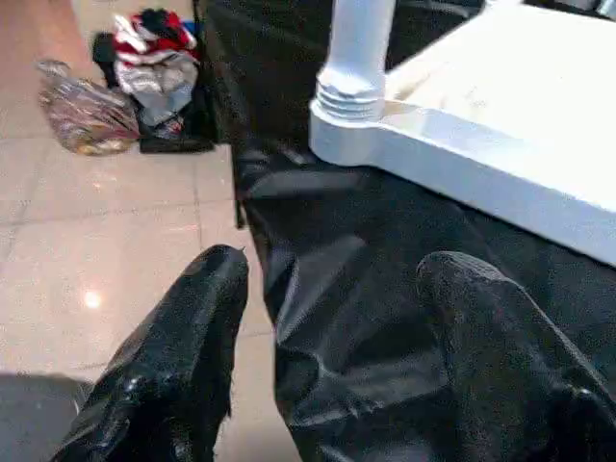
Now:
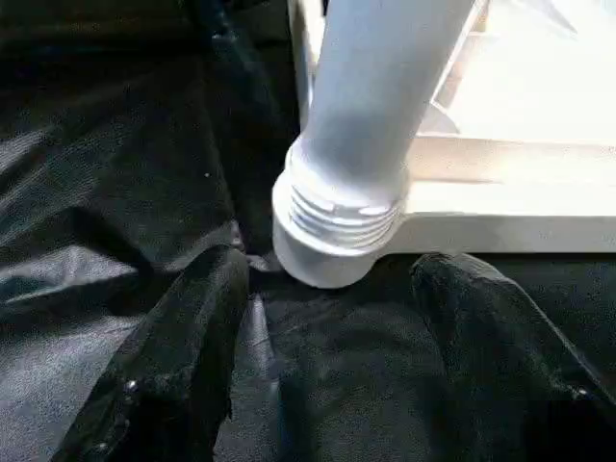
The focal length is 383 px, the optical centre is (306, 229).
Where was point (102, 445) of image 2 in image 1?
on the gripper
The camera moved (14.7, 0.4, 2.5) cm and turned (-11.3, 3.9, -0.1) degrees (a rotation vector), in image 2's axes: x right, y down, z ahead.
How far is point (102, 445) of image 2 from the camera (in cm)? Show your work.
In image 1: it moves with the camera, so can't triangulate
Depth ≈ 5.3 cm
